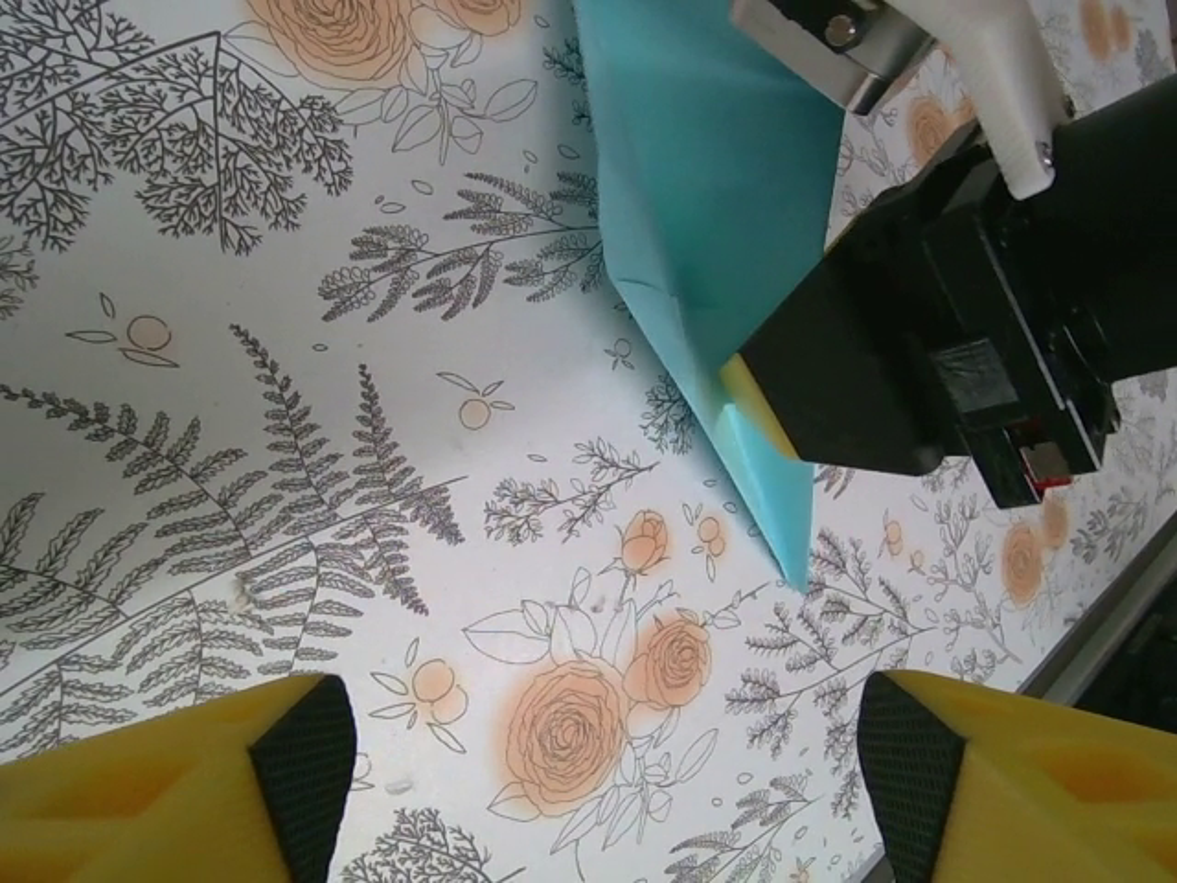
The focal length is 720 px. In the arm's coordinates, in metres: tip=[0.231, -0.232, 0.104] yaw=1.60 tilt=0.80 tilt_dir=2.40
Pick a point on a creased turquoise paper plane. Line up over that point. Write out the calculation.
Creased turquoise paper plane: at (718, 146)
Going straight down, the gripper lands at: (381, 622)
Offset right in the picture ≈ 0.095 m
Offset up in the picture ≈ 0.134 m
Picture right, in the arm's axes = (cos(yaw), sin(yaw)) = (cos(1.60), sin(1.60)) = (-0.029, 1.000)
Picture up, in the arm's axes = (-sin(yaw), cos(yaw)) = (-1.000, -0.029)
Move = offset right · picture right + offset up · picture up = 0.095 · (-0.029, 1.000) + 0.134 · (-1.000, -0.029) = (-0.137, 0.091) m
Goal = tip + move = (0.231, -0.232) + (-0.137, 0.091) = (0.094, -0.141) m
Distance to move = √((-0.137)² + 0.091²) = 0.164 m
Already lined up (within 0.02 m)? 0.164 ≥ 0.02, so no
